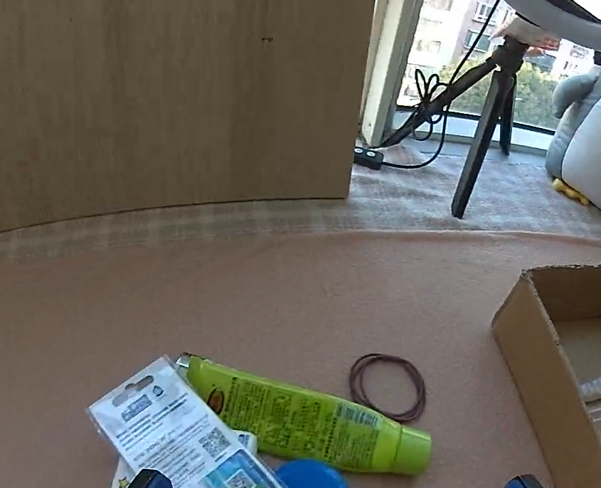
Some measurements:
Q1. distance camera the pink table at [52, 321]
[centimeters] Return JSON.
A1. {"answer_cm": 29.6}

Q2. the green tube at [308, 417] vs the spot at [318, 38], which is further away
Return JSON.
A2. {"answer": "spot at [318, 38]"}

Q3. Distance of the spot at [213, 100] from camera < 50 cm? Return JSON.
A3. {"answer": true}

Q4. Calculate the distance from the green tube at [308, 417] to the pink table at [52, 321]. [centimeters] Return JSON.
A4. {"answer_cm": 21.1}

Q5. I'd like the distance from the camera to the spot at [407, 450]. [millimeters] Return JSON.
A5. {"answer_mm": 218}

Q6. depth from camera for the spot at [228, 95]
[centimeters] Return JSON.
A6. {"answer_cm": 35.0}

